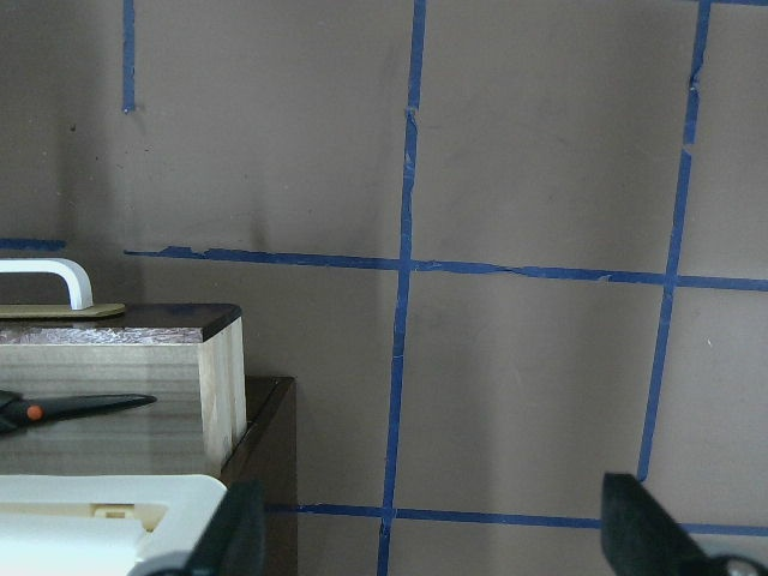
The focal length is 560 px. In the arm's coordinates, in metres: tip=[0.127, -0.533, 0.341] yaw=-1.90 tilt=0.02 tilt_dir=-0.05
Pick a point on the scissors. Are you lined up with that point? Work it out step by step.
Scissors: pixel (19, 413)
Where the gripper would land: (403, 316)
Error right in the image ≈ -0.235 m
Error up in the image ≈ -0.029 m
Image right, in the arm's axes = (cos(yaw), sin(yaw)) = (cos(-1.90), sin(-1.90)) = (-0.323, -0.946)
Image up, in the arm's axes = (-sin(yaw), cos(yaw)) = (0.946, -0.323)
Move = error right × image right + error up × image up = -0.235 × (-0.323, -0.946) + (-0.029) × (0.946, -0.323) = (0.048, 0.232) m
Goal = tip + move = (0.127, -0.533) + (0.048, 0.232) = (0.175, -0.301) m
Distance to move = √(0.048² + 0.232²) = 0.237 m
Lined up (within 0.02 m)? 0.237 ≥ 0.02, so no
